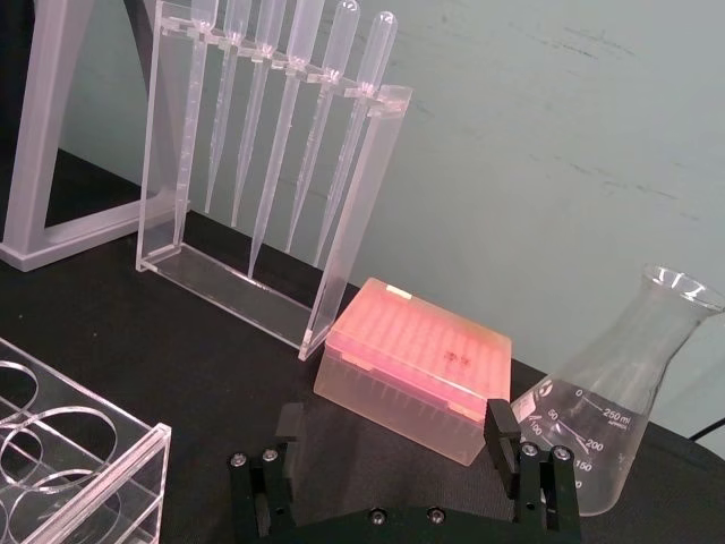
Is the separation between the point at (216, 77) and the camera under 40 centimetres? No.
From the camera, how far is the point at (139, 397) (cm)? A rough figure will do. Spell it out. Twenty-five centimetres.
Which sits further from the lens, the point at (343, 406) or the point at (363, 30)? The point at (363, 30).
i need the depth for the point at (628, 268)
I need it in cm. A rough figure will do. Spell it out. Sixty-one centimetres.
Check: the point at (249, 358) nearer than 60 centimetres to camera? Yes.
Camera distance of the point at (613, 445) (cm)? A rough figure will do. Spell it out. Twenty-three centimetres.
